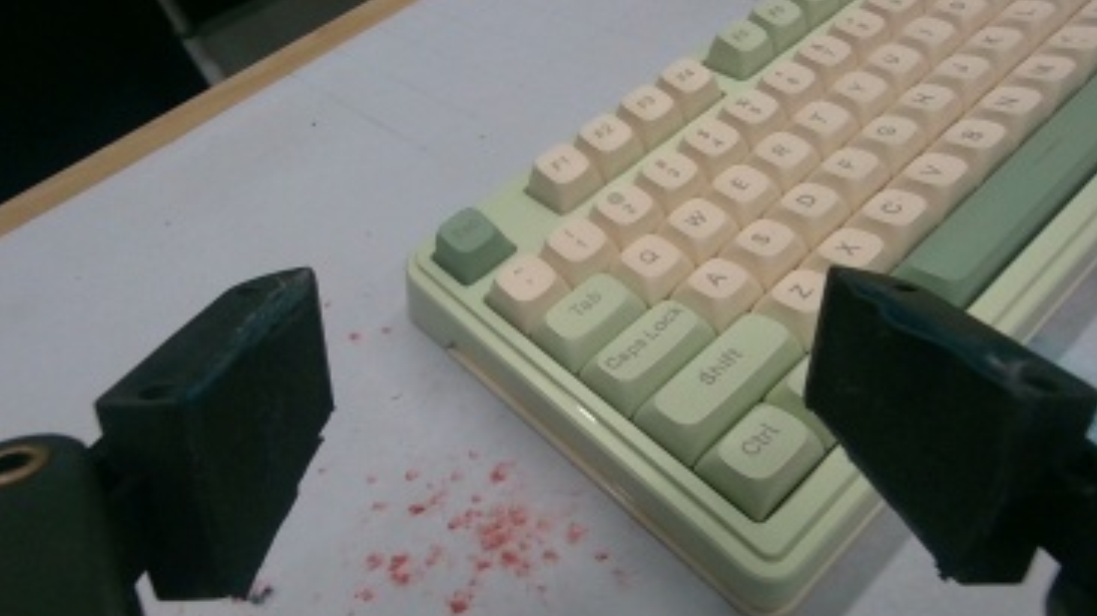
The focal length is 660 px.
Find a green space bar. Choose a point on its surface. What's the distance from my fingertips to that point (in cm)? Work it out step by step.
Where the fingertips would meet: pixel (564, 320), depth ≈ 10.8 cm
Green space bar: pixel (975, 241), depth ≈ 15.9 cm
Forward = object depth - fingertip depth = 15.9 - 10.8 = 5.1 cm
Right of the fingertips ≈ 10.3 cm
Down from the fingertips ≈ -2.2 cm
Distance = sqrt(forward^2 + right^2 + down^2) = sqrt(5.1^2 + 10.3^2 + (-2.2)^2) = 11.7 cm
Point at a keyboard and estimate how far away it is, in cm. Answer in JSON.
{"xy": [912, 133], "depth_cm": 18.6}
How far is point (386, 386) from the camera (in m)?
0.212
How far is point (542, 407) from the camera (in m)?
0.172
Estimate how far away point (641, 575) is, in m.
0.155
